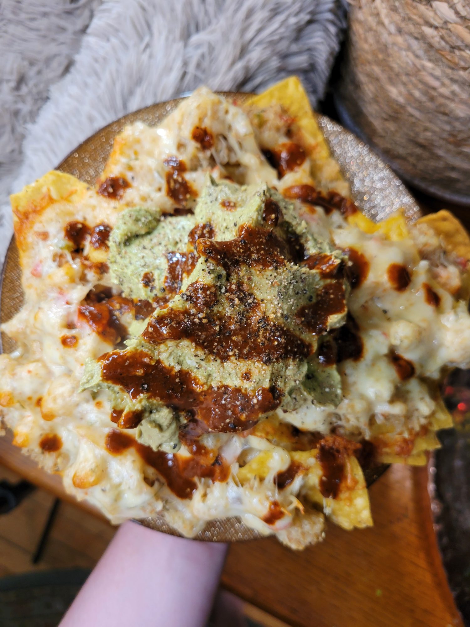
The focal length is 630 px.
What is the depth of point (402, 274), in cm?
27.7
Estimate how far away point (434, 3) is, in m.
0.287
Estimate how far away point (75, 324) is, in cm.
28.8
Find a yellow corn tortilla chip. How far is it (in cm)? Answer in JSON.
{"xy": [308, 130], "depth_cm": 32.7}
